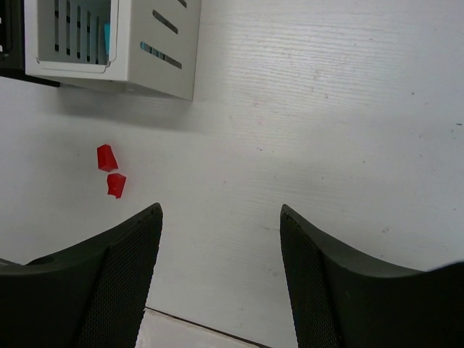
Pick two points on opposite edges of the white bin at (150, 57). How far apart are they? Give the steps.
Actual size: about 16.5 cm
Edge pixels: (25, 49), (196, 49)
Apparent size = 196 - 25 = 171 px
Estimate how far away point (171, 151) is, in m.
0.36
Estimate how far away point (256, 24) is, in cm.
31.4
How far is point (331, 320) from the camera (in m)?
0.07
